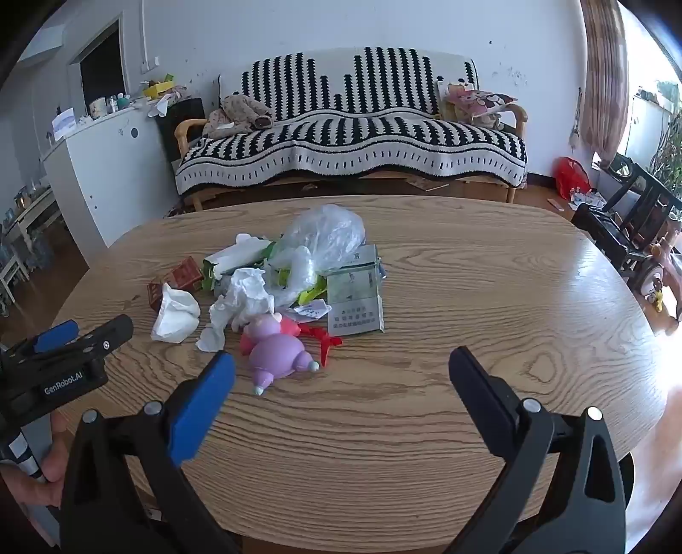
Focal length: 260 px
sofa in view	YES.
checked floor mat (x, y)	No checked floor mat in view.
flat grey-green box (x, y)	(x=354, y=294)
oval wooden table position in the image	(x=490, y=298)
